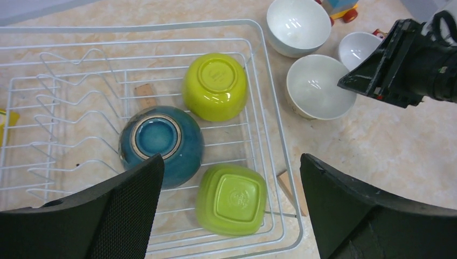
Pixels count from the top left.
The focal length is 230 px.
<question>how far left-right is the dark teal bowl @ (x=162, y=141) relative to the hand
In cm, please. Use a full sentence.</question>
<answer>The off-center distance of the dark teal bowl @ (x=162, y=141) from the gripper centerline is 8.7cm left.</answer>
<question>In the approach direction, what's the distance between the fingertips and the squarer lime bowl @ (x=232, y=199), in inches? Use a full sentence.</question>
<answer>The approach-axis offset between the TCP and the squarer lime bowl @ (x=232, y=199) is 1.8in.</answer>
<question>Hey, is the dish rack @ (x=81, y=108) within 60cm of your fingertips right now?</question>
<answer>yes</answer>
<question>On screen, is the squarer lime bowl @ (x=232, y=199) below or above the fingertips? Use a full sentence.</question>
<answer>In the 2D image, the squarer lime bowl @ (x=232, y=199) is below the fingertips.</answer>
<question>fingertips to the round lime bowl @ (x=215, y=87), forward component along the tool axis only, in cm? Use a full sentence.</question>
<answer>Only counting the approach direction, the round lime bowl @ (x=215, y=87) is forward of the fingertip plane by 18.7cm.</answer>
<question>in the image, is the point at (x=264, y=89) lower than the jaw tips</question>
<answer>No.</answer>
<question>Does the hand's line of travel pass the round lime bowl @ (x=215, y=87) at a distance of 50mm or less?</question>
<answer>no</answer>
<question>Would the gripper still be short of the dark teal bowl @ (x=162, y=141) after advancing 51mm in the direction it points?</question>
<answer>yes</answer>
